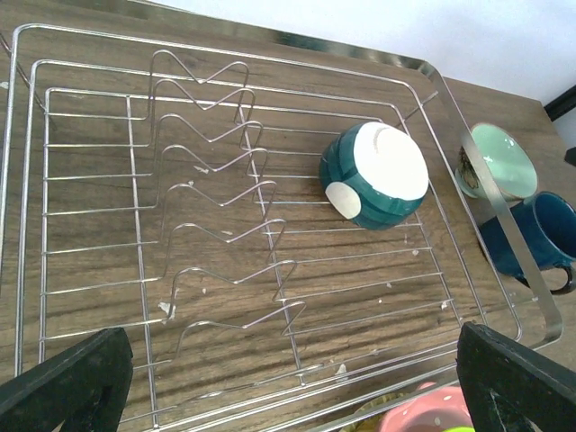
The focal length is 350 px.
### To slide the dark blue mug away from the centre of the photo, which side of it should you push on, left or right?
left

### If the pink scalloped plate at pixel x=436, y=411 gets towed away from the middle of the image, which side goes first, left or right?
right

